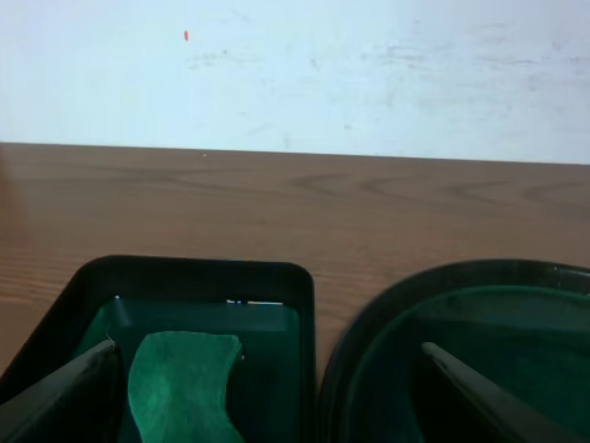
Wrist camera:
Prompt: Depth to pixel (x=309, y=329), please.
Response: 11.9 in or so.

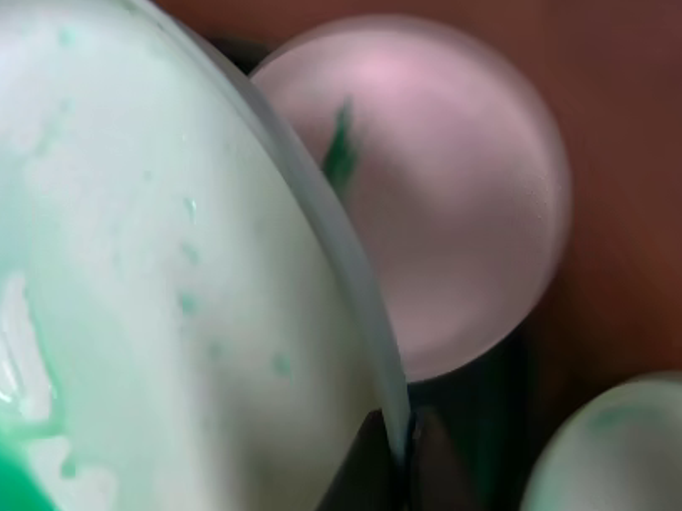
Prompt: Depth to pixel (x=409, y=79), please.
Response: 13.1 in or so.

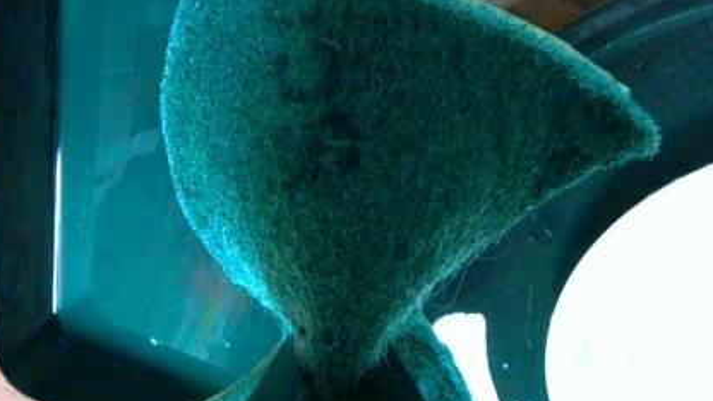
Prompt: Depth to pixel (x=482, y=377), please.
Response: 10.4 in or so.

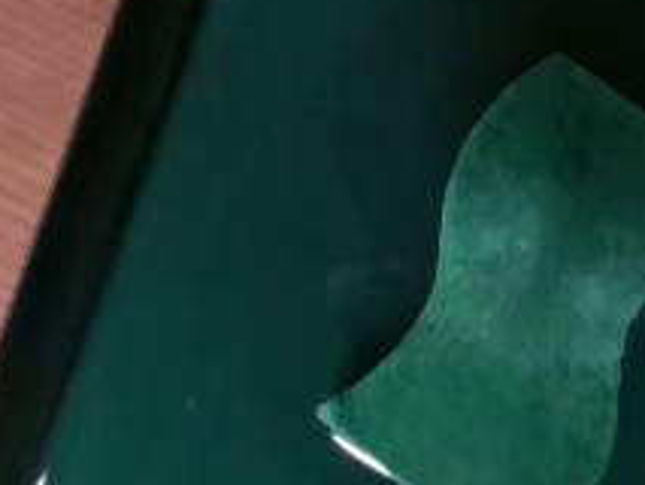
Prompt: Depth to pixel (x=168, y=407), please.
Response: 11.3 in or so.

